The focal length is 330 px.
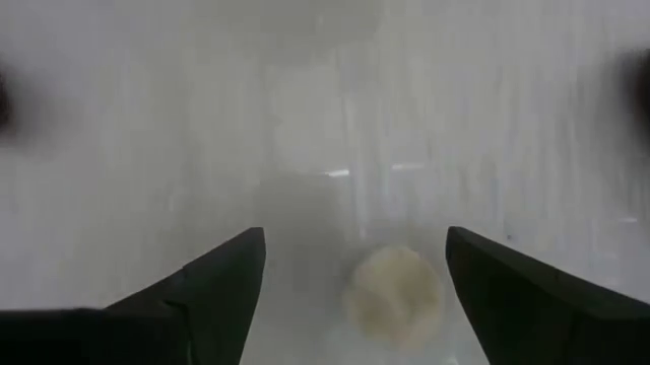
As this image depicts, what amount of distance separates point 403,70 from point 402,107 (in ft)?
0.05

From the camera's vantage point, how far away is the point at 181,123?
0.12 meters

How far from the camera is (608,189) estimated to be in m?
0.14

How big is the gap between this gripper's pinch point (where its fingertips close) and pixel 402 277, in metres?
0.03

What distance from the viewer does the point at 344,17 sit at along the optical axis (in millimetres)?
129

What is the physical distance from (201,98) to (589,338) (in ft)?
0.41

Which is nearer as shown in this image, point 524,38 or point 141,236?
point 141,236

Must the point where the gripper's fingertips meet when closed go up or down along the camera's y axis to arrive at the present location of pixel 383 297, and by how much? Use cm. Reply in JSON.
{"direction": "down", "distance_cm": 2.5}

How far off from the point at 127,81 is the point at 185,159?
36 millimetres

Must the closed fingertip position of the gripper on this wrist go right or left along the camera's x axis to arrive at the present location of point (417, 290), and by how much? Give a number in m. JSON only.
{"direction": "right", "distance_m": 0.025}

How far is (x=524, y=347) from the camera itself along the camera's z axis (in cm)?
7.0

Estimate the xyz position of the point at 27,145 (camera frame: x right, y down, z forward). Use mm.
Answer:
(-104, -13, 114)

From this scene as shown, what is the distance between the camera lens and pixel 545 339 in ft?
0.21

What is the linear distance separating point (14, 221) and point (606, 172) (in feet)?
0.75

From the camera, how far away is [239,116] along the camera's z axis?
123 millimetres

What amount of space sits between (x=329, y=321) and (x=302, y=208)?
0.04 metres

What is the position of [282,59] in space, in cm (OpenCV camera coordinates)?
(-1.6, -4.8, 12.6)

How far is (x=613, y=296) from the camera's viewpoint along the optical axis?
0.06 meters

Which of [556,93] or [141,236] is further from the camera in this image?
[556,93]

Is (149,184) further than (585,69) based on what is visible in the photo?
No

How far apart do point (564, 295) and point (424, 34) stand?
0.353ft

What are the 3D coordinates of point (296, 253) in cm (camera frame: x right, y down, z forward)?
(-1.1, 2.6, 12.1)

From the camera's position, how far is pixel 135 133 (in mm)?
118

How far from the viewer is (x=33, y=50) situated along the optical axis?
0.12 metres

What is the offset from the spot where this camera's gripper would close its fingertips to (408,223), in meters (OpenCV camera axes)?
(0.022, -0.003, 0.018)
